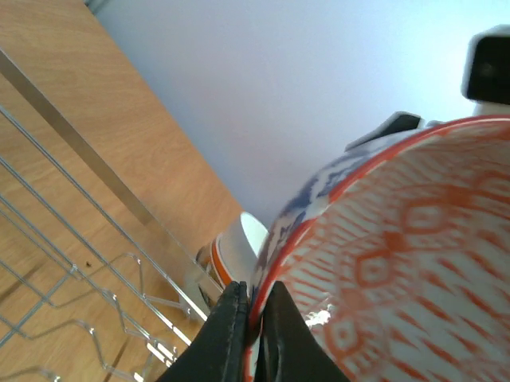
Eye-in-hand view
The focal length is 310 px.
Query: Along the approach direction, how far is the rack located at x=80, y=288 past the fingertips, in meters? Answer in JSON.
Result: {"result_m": 0.152}
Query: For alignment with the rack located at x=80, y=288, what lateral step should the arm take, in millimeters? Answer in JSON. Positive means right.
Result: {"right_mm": -168}
